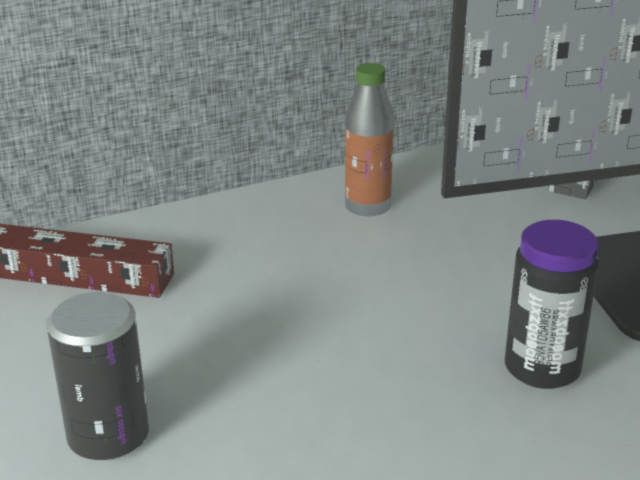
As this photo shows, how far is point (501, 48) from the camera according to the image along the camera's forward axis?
860 mm

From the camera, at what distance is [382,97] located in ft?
3.59

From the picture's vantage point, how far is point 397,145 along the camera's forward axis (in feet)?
5.24

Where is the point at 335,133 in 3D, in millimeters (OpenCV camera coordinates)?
(22, -154, 1541)

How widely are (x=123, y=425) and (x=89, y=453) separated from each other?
0.04 metres

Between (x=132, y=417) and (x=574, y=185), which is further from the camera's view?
(x=574, y=185)

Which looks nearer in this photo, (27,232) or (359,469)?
(359,469)

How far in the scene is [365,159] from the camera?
3.668 ft

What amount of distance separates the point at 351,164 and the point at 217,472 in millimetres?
417

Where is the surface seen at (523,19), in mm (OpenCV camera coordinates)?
(163, -177, 851)

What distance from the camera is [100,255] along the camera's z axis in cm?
102.2

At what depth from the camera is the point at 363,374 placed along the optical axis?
0.93 metres

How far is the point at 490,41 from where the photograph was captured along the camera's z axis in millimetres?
854

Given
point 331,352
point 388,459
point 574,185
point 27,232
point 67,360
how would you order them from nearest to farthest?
point 67,360, point 388,459, point 331,352, point 27,232, point 574,185

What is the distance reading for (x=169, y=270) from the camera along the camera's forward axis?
41.10 inches

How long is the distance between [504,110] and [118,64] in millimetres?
628

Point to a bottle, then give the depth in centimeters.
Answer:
[369, 144], 110.8 centimeters

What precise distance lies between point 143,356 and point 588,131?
1.440 feet
